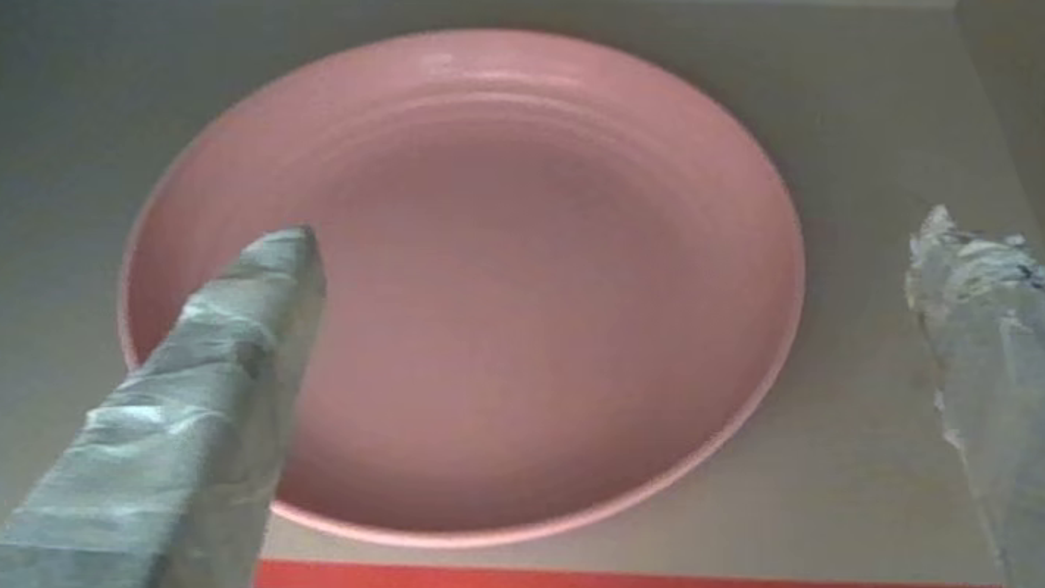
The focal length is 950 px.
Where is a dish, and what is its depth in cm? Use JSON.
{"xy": [471, 269], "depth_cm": 31.7}
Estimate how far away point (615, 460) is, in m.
0.263
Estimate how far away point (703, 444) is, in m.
0.244
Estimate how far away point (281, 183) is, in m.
0.330
